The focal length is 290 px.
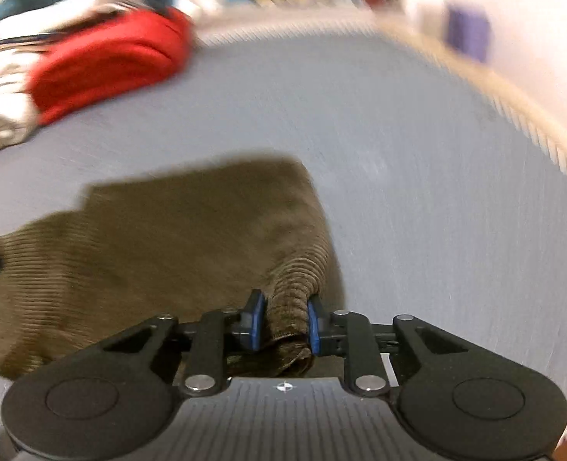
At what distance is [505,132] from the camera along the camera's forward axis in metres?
0.421

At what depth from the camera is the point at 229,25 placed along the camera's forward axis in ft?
3.487

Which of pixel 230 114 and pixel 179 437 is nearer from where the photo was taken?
pixel 179 437

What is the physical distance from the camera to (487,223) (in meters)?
0.270

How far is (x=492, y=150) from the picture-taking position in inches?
14.71

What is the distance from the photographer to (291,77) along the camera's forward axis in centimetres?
64.2

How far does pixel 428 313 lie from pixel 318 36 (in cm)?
122.6

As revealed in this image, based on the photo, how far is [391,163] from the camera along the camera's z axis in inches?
13.97

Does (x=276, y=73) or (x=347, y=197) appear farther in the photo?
(x=276, y=73)

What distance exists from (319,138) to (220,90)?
1.164 ft

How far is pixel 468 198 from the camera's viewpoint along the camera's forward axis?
0.985 ft

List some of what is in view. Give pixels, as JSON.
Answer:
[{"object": "pants", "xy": [153, 242]}]

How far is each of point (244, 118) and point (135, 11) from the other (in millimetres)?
746

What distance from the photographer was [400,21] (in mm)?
1064

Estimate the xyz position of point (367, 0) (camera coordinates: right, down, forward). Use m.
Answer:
(0.412, -1.142, 1.056)

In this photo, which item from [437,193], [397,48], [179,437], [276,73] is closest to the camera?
[179,437]

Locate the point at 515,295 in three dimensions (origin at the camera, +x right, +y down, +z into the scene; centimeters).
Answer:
(22.6, 6.3, 21.1)

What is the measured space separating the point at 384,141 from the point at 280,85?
0.326 m
